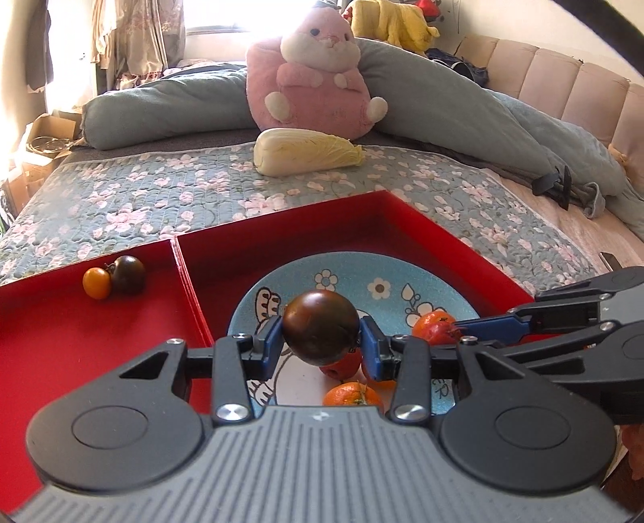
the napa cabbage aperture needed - 75 mm
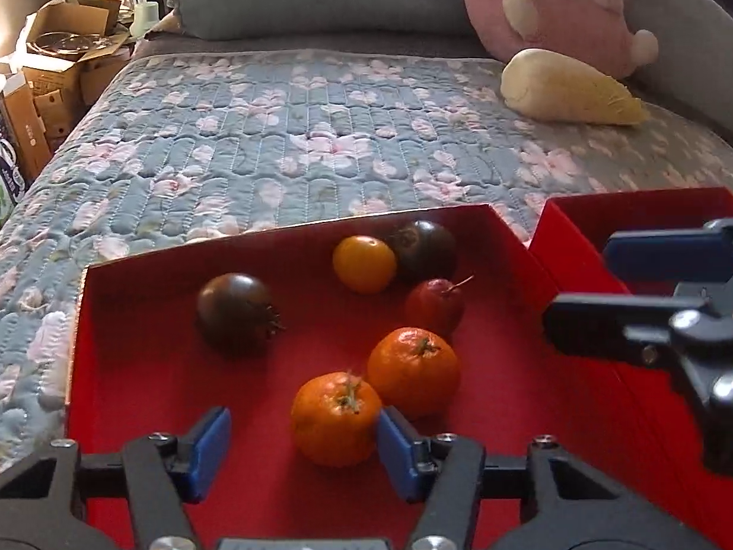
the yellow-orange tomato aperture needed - 34 mm
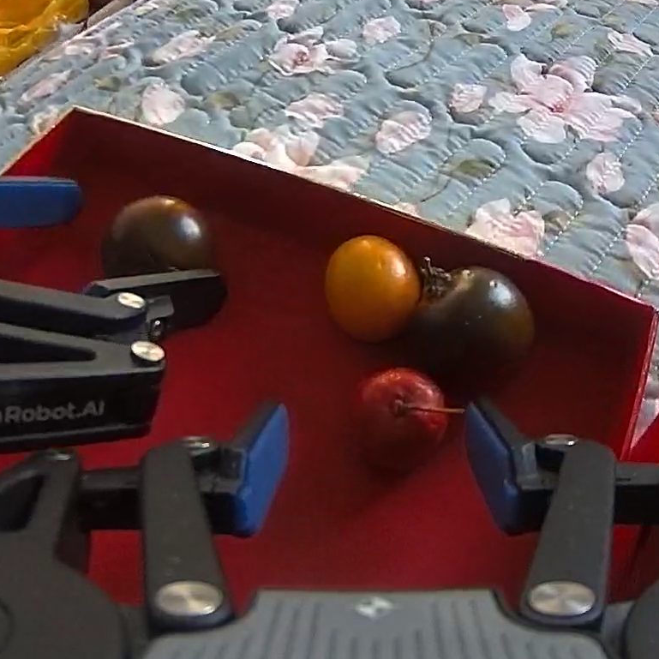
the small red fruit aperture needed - 26 mm
